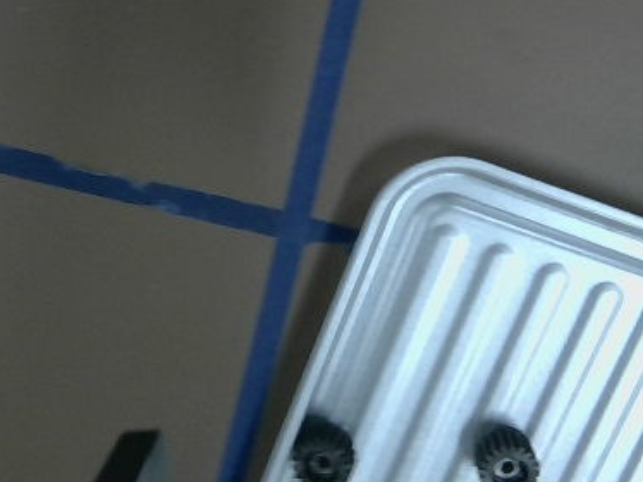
remaining fingertip advance to the small black bearing gear at 324,457:
116 mm
gripper centering move for the small black bearing gear at 324,457:
19 mm left / 61 mm down
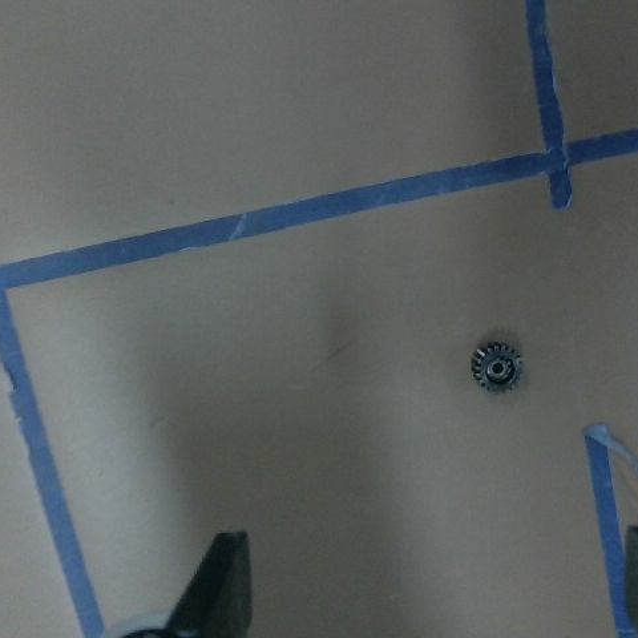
remaining fingertip advance to the small black bearing gear at 495,364:
120 mm
gripper centering move for the small black bearing gear at 495,364:
36 mm right / 25 mm up
